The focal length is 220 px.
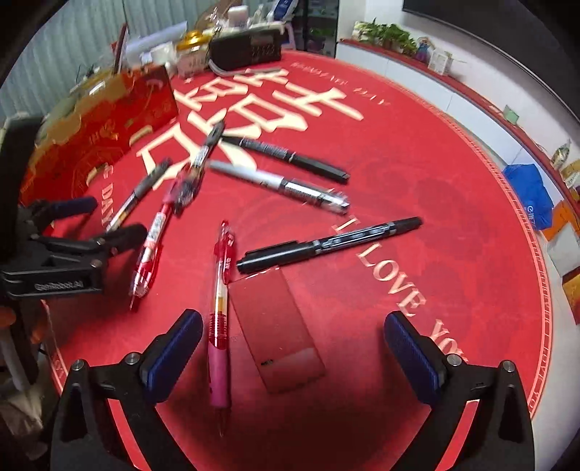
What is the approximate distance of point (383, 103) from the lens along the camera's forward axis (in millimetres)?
270

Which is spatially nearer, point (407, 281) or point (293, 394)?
point (293, 394)

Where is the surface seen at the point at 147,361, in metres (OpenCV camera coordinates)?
(-0.055, 0.043, 0.064)

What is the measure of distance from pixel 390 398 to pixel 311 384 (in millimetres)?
51

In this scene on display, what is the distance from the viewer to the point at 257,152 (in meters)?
0.20

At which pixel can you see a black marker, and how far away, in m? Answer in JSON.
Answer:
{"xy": [326, 242], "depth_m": 0.144}

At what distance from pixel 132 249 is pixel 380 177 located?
8.91 inches

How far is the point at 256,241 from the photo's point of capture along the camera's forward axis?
0.15 metres

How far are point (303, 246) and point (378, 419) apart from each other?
0.12m

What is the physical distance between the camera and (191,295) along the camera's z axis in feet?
0.45

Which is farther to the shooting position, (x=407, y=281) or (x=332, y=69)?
(x=332, y=69)

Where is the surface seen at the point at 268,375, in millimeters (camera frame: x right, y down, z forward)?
(-13, 69, 106)

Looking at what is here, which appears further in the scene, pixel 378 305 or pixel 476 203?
pixel 476 203

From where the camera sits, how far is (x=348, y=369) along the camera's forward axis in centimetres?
11.5

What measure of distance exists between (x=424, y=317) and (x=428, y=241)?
63mm

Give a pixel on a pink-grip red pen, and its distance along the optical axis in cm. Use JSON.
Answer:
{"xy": [219, 326], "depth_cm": 12.1}

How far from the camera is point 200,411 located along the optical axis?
0.328 feet

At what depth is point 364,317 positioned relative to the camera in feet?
0.43

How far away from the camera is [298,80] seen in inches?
12.04

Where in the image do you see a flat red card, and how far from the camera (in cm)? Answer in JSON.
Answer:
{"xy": [279, 333], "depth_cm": 11.7}
